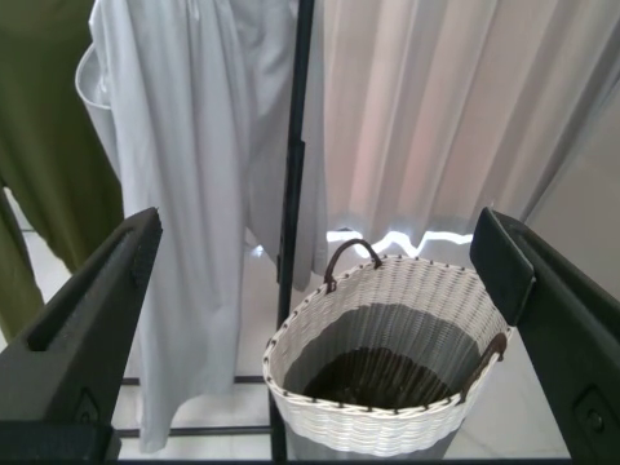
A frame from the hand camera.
distance from camera to the spot at pixel [39, 266] - 139 centimeters
measured depth of the spot at pixel [447, 416] - 62 centimeters
camera depth of the spot at pixel [319, 29] - 58 centimeters
camera depth of the spot at pixel [451, 162] - 161 centimeters
shallower of the spot at pixel [217, 20] and the spot at pixel [98, 176] - the spot at pixel [217, 20]
depth at the spot at pixel [315, 83] - 63 centimeters
